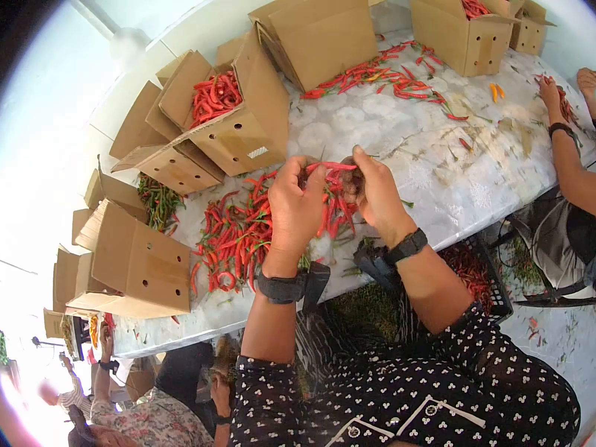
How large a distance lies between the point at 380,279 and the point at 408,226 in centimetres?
8.8

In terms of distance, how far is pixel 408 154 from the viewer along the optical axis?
15.08 inches

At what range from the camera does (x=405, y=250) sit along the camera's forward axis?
0.28 meters

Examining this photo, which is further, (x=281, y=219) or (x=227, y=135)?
(x=227, y=135)

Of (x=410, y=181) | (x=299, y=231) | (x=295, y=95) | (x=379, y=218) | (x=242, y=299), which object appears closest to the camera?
(x=299, y=231)

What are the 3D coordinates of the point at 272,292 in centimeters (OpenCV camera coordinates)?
(-3.3, 8.5, 27.7)

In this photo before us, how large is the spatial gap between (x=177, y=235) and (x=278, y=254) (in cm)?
39.6

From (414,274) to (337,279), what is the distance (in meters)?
0.13

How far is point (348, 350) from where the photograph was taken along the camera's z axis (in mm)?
465

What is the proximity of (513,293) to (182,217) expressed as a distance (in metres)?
1.39

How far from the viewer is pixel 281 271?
0.904 ft

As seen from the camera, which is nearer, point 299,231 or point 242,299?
point 299,231

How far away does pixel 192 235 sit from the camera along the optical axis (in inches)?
20.20

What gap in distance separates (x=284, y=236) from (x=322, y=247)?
13.6 centimetres

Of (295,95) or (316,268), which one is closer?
(316,268)

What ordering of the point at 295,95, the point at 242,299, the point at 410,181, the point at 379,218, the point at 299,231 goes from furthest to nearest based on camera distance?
the point at 295,95, the point at 242,299, the point at 410,181, the point at 379,218, the point at 299,231

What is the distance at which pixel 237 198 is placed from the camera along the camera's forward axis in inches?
19.43

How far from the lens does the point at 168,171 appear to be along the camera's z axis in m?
0.46

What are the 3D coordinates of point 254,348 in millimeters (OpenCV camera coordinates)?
(-63, 168, 274)

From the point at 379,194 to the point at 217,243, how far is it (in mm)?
342

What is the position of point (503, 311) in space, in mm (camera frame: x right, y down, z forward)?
(752, 321, 543)

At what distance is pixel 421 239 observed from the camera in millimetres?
278

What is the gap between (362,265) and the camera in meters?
0.32
